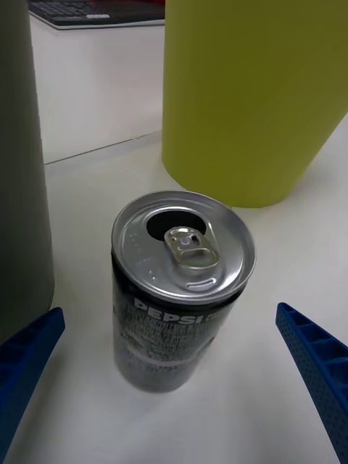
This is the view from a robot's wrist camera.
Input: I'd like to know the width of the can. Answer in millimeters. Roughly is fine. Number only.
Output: 49
